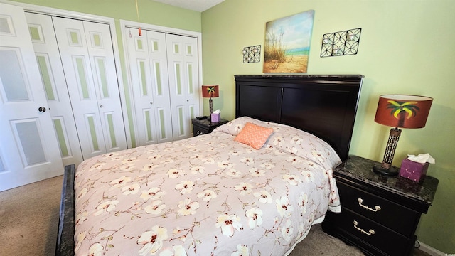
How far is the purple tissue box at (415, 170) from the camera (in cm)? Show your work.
Opposite edges: (400, 166), (426, 173)
True span ≈ 19.6 cm
Span in the image = √((426 − 400)² + (173 − 166)²) = 27 px
Focal length ≈ 190 px
Distance from the camera = focal length × true span ÷ span in the image = 190 × 19.6 ÷ 27 = 137.9 cm
